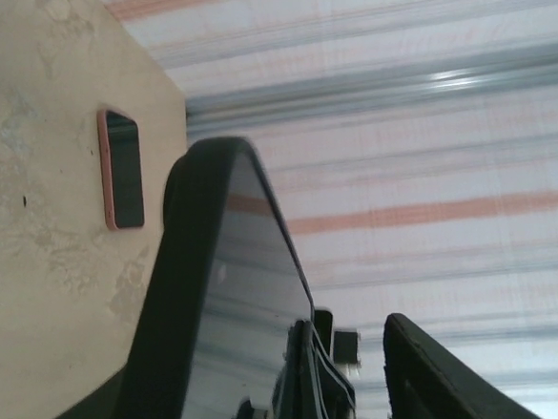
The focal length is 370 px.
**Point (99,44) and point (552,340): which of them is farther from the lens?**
Point (552,340)

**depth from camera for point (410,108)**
28.5 inches

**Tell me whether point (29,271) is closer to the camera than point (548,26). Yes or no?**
Yes

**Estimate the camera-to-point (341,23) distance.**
21.9 inches

